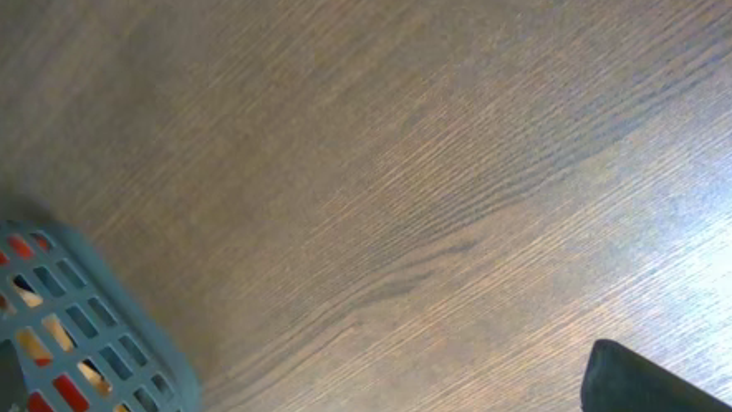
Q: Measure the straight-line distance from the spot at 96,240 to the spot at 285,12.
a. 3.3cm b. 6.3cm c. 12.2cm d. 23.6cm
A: d.
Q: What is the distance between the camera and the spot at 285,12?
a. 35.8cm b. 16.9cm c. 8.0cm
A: a.
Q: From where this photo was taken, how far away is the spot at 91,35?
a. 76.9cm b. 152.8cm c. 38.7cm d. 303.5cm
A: c.
